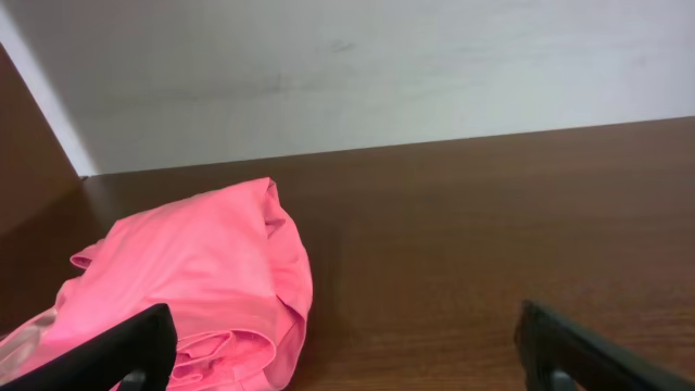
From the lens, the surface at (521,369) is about 0.249 m away.
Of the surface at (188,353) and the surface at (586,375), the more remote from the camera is the surface at (188,353).
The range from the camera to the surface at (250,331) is 0.210 m.
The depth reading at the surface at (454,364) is 0.258 m.
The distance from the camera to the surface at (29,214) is 0.553 m.
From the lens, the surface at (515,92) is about 0.561 m away.
